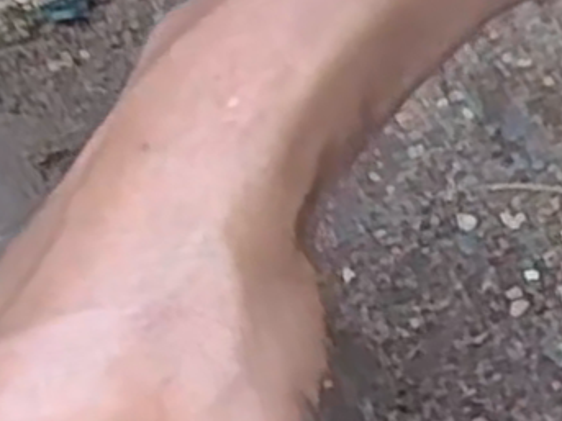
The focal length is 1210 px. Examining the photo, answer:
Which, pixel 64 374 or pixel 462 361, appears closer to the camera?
pixel 64 374

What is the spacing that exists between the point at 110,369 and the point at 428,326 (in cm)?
20.4

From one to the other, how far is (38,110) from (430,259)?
156 millimetres

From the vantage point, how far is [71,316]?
229 mm

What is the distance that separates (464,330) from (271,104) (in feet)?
0.656

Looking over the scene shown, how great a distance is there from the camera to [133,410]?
0.753ft

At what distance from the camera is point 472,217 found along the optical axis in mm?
435

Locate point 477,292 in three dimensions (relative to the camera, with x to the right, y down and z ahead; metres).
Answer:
(0.068, 0.028, 0.422)

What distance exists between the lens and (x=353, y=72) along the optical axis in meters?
0.240

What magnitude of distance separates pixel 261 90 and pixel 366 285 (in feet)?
0.644

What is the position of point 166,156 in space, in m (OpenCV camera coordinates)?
(-0.022, -0.011, 0.236)

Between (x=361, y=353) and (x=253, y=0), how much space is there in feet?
0.628

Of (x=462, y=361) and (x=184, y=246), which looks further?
(x=462, y=361)

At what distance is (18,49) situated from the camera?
0.467 metres

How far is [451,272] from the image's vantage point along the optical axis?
42.6 cm

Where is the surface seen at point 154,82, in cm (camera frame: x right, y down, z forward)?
(-2.6, -2.6, 24.6)

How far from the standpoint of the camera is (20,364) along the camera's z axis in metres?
0.229

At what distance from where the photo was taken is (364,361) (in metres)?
0.408

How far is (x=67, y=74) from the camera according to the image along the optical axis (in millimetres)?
463

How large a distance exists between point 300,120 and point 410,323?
19.2cm

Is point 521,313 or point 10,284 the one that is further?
point 521,313
